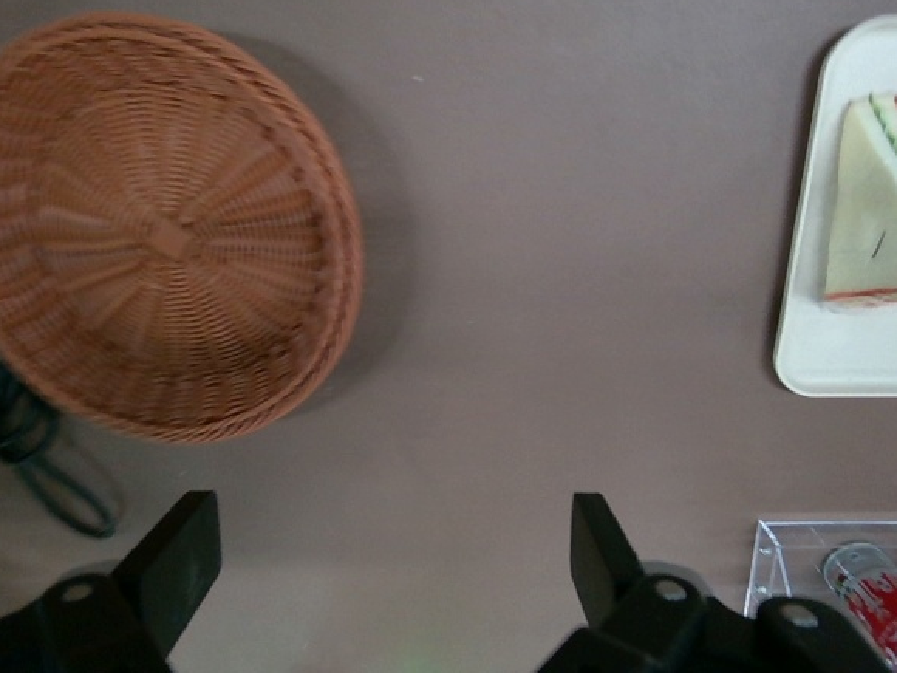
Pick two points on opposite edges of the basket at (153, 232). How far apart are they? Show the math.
True size ≈ 28.8 cm
Edges: (154, 17), (154, 438)
Apparent size = 438 - 17 = 421 px
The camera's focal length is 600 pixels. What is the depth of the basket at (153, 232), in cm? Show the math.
Distance from the camera = focal length * true size / apparent size = 600 * 28.8 / 421 = 41.0 cm
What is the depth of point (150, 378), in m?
0.473
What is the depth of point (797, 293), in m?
0.438
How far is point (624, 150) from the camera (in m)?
0.419
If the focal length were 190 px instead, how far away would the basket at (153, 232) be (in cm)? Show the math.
Distance from the camera = focal length * true size / apparent size = 190 * 28.8 / 421 = 13.0 cm
